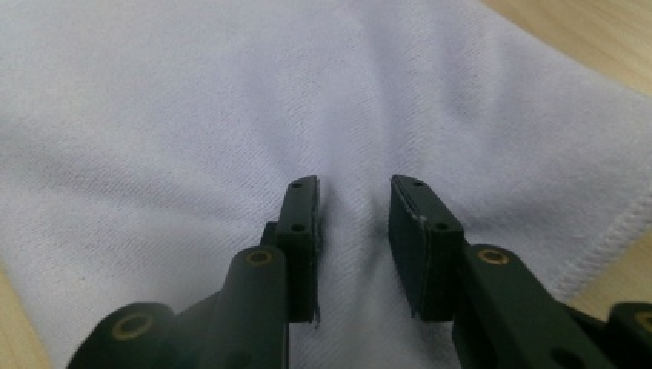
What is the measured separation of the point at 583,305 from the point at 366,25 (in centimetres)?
13.6

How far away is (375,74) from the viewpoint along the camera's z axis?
0.138 metres

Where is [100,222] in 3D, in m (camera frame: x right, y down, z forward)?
(-0.079, 0.013, 0.117)

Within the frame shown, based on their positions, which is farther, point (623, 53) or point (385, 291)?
point (623, 53)

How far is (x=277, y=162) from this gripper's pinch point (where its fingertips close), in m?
0.032

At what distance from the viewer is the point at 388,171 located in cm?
11.1

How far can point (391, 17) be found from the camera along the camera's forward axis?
15.2 centimetres

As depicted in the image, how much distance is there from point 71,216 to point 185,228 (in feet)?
0.146

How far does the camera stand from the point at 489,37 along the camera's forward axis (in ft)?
0.442

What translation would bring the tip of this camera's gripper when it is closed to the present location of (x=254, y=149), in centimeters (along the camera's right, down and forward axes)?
(-3.6, -2.0, 1.6)

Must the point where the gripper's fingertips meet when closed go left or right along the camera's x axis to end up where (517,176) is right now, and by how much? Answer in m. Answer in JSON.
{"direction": "right", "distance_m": 0.050}

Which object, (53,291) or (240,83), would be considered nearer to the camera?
(53,291)

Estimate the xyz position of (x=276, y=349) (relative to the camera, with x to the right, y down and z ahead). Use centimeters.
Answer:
(-0.7, 2.4, 4.8)

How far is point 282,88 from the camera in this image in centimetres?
14.4

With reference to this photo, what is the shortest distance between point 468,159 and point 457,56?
48 millimetres

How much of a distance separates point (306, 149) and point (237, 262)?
0.064 metres

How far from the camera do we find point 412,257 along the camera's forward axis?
0.260 ft

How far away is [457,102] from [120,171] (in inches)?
5.06

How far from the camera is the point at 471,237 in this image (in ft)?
0.328

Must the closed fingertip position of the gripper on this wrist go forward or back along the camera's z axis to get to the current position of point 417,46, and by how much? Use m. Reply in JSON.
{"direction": "forward", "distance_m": 0.026}

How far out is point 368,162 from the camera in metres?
0.113

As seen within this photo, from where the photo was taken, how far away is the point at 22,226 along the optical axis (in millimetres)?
118

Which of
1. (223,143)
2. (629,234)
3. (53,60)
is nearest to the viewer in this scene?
(629,234)

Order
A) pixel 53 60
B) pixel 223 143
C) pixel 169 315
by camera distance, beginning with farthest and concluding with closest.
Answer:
pixel 53 60
pixel 223 143
pixel 169 315

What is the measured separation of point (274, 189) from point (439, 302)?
0.065m

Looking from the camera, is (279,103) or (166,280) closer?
(166,280)

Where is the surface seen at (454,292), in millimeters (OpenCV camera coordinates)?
(28, 24, 73)
